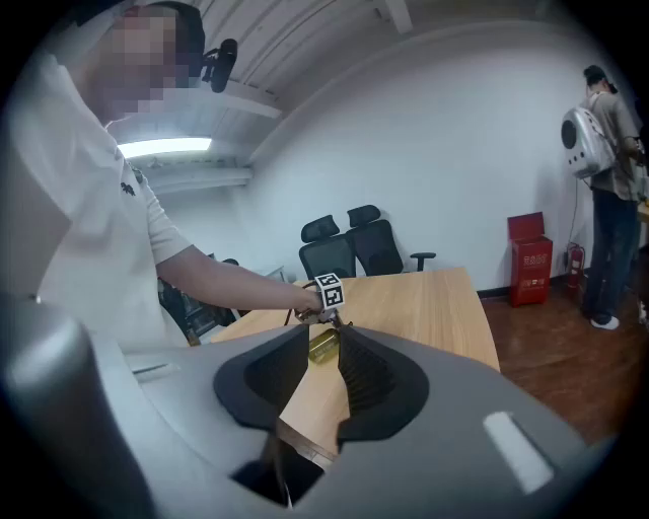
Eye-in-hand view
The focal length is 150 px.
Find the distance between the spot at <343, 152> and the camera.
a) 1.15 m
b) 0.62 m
a
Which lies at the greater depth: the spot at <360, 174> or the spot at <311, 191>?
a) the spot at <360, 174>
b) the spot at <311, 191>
b
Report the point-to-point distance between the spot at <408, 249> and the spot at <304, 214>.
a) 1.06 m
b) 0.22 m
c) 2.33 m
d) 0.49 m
a
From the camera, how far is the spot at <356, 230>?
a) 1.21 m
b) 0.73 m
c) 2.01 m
a
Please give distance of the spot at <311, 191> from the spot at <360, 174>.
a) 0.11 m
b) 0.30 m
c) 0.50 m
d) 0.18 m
c
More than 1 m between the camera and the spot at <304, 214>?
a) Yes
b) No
a
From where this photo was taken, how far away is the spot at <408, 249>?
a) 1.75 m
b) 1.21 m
b
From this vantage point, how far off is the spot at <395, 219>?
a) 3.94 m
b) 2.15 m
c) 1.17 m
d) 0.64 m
c
